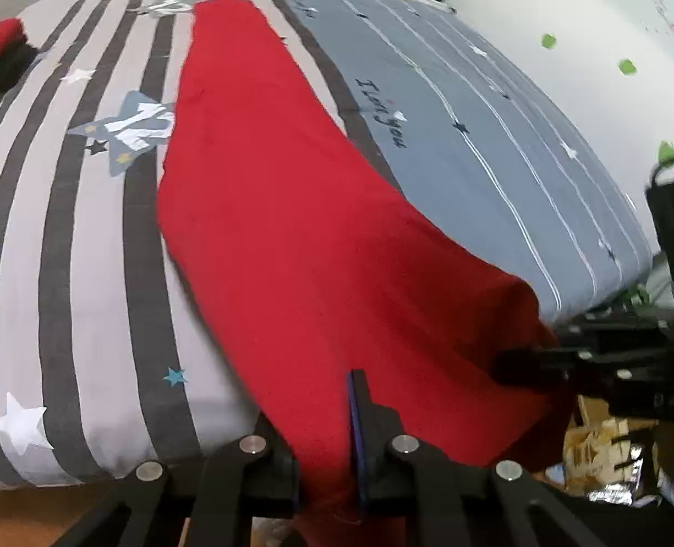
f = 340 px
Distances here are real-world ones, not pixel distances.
If I drew a straight line from the spot at pixel (93, 318) to the spot at pixel (291, 446), how long would it be? A rough figure will do.
~12 cm.
How much distance separates the camera from the spot at pixel (324, 478)? A rough figure will do.
~8 cm.
ok so the spot at pixel (93, 318) and the spot at pixel (185, 72), which one is further away from the camera in this shot
The spot at pixel (185, 72).
What's the z-distance of the spot at pixel (100, 352) from the camera? A rough figure will do.
~12 cm.
Depth to the spot at pixel (291, 446), please. A rough figure will do.
~8 cm.
What distance is there between the spot at pixel (100, 352) and the spot at pixel (417, 294)? A rough figure will do.
~16 cm.
